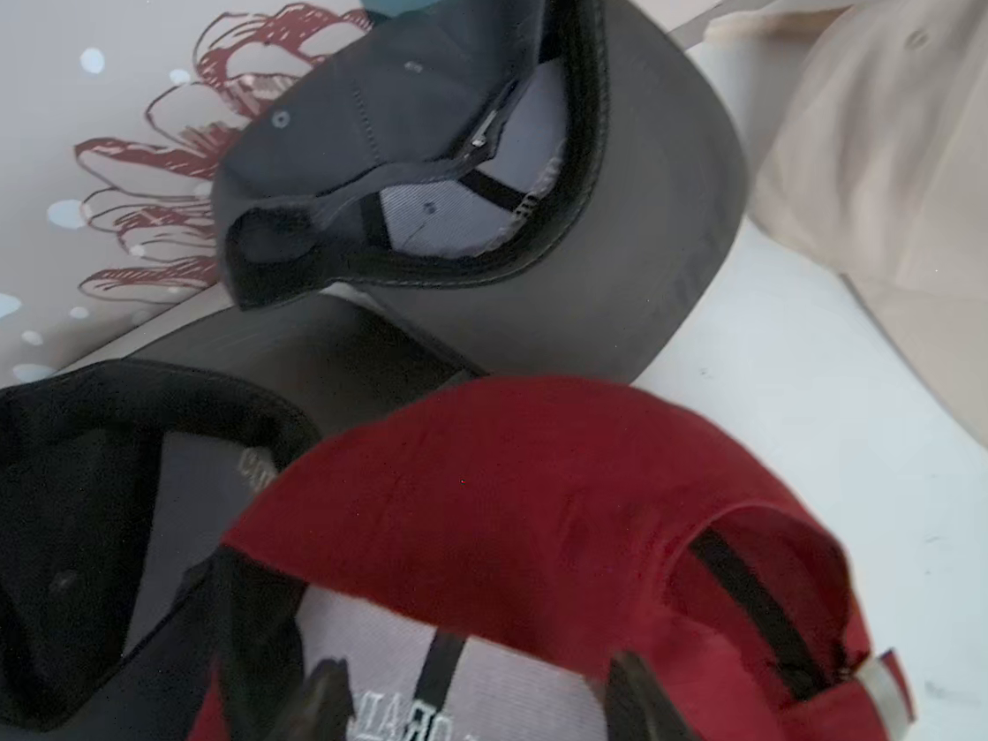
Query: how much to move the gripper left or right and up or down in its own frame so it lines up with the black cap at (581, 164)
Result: right 0.056 metres, up 0.029 metres
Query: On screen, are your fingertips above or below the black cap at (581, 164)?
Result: below
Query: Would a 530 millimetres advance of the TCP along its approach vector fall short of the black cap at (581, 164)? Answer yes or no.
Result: no
